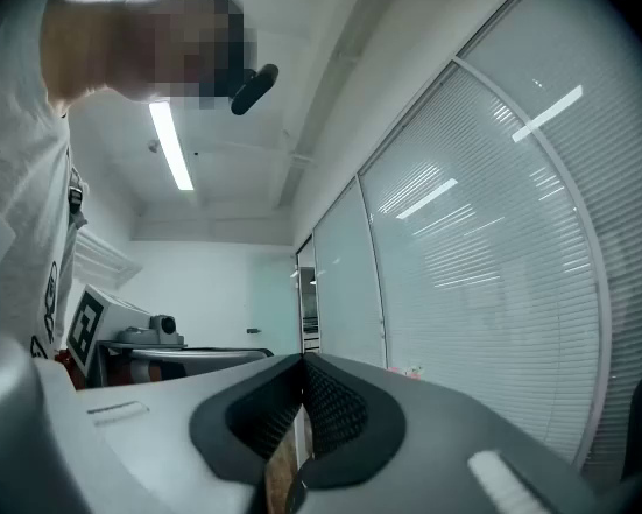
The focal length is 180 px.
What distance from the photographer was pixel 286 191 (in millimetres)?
3369

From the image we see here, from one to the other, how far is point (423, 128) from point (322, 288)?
1.815 metres

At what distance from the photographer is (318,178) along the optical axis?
231.5 centimetres

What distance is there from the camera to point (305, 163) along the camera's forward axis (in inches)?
98.84

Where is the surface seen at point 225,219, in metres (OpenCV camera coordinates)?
(-1.881, -0.766, 3.187)

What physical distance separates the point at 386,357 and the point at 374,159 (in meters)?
1.469

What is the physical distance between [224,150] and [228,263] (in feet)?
6.204

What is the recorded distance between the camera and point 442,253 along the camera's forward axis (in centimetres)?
79.3

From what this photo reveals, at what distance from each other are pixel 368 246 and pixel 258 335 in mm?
2473

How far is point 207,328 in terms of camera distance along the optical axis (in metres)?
2.485

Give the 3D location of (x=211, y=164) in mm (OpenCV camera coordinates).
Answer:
(-1722, -1512, 2371)

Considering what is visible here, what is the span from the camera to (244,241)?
10.441 feet

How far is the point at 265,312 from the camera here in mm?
2903

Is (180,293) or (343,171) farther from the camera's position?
(180,293)

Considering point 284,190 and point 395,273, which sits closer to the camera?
point 395,273

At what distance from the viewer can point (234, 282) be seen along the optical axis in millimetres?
2883

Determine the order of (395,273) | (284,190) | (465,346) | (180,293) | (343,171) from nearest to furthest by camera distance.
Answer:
(465,346), (395,273), (343,171), (180,293), (284,190)

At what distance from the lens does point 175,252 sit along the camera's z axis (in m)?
2.654

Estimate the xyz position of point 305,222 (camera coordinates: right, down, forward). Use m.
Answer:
(-0.237, -0.556, 2.764)

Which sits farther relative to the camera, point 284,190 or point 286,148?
point 284,190

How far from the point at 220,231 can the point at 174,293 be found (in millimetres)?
1436

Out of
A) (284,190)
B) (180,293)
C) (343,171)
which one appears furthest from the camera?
(284,190)

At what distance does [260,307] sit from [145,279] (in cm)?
226.2
